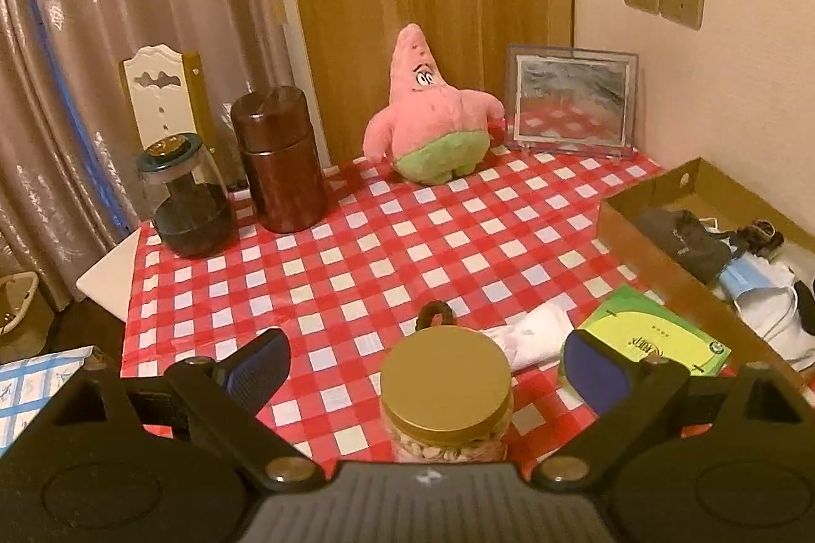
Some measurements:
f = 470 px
> In the photo, is the brown canister at pixel 271,123 further right or further left than the cardboard box at pixel 699,188?
Left.
> Is the brown canister at pixel 271,123 narrower than a width of 5 centimeters? Yes or no?
No.
